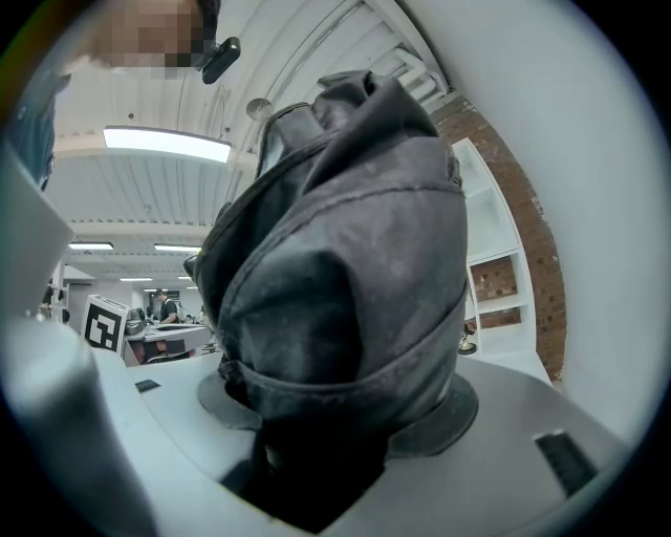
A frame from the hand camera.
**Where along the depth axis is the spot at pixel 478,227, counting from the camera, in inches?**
The spot at pixel 478,227 sits about 30.5 in away.

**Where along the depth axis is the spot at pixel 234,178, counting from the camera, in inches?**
The spot at pixel 234,178 sits about 72.5 in away.

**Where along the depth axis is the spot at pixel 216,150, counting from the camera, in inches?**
The spot at pixel 216,150 sits about 39.6 in away.

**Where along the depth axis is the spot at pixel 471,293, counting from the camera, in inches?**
The spot at pixel 471,293 sits about 27.9 in away.

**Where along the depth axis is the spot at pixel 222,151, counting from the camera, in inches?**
The spot at pixel 222,151 sits about 41.0 in away.

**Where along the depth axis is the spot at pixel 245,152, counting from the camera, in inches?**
The spot at pixel 245,152 sits about 56.8 in away.

